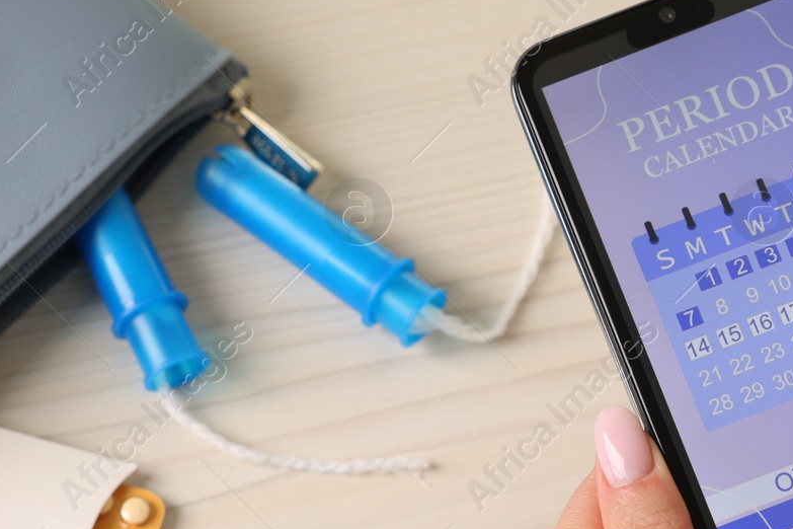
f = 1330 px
<question>What is the distance between the camera and the blue tampon applicator at pixel [321, 242]? A rough figure will do.</question>
<answer>32 centimetres.</answer>
<question>Where along the depth axis is the point at [261, 454], counting from the camera? A rough figure will do.</question>
<answer>32 centimetres.</answer>
<question>What is the Euclidean distance between the point at [618, 93] and the point at [206, 242]? A rough figure will do.</question>
<answer>12 centimetres.</answer>
<question>Please report the distance between the lens and the point at [206, 242]. A rough figure will do.</question>
<answer>33 centimetres.</answer>
<question>Please tell me the depth of the point at [618, 93] as seen from the camera. A rough figure will do.</question>
<answer>28 centimetres.</answer>
